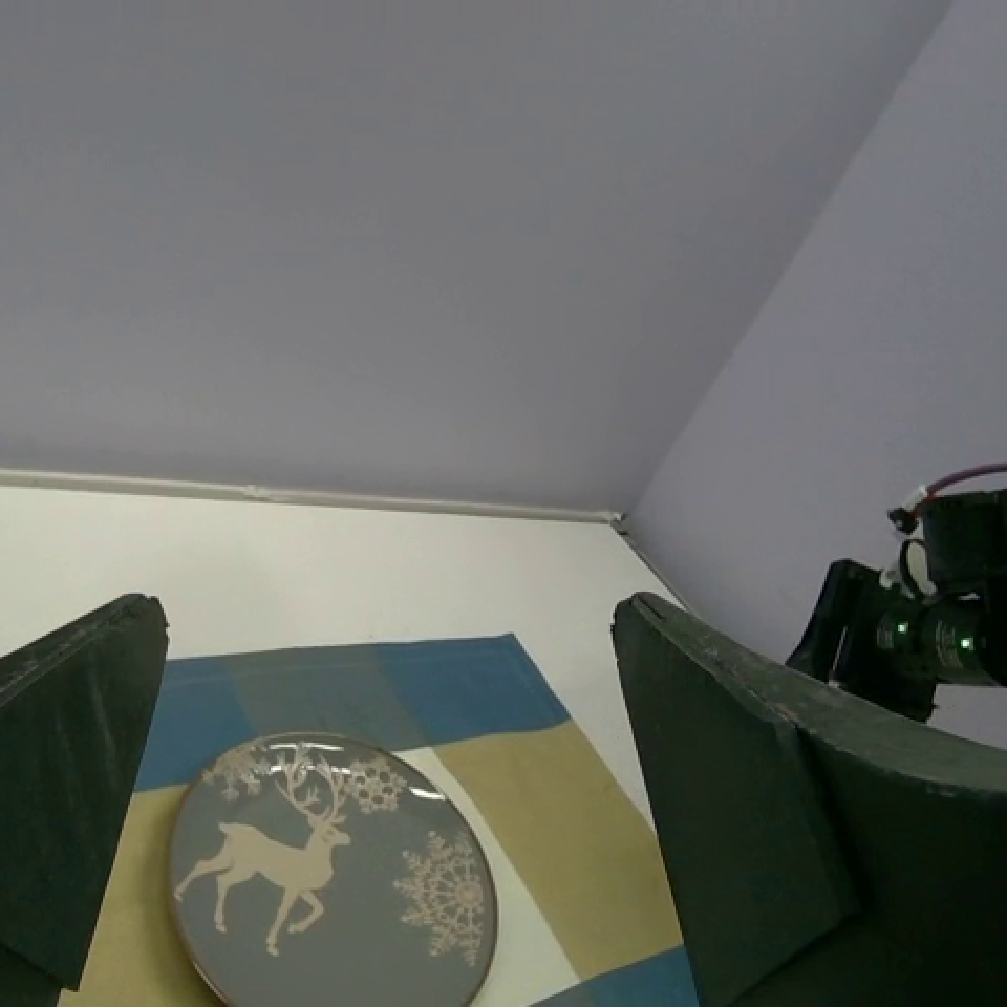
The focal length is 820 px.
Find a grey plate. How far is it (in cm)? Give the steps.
Location: (328, 880)
Edges: (170, 870), (487, 870)
Apparent size = 487 − 170 = 317 px
Physical size ≈ 20.8 cm
Depth = focal length × physical size / apparent size = 820 × 20.8 / 317 = 53.8 cm
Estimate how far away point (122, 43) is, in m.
0.563
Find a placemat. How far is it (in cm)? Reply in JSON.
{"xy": [468, 712], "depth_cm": 69.3}
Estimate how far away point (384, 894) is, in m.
0.515
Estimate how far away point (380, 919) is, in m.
0.501
